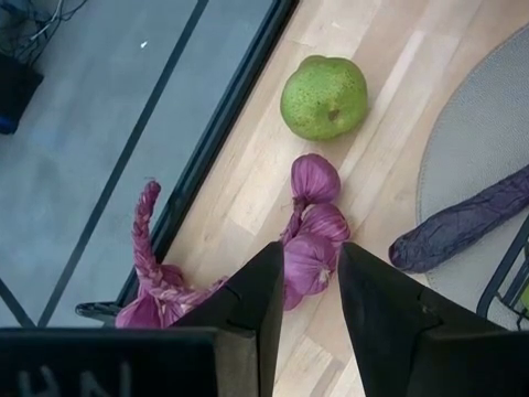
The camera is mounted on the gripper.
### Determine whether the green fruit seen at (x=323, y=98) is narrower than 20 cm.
yes

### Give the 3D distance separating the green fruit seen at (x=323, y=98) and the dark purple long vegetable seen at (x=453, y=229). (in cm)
15.1 cm

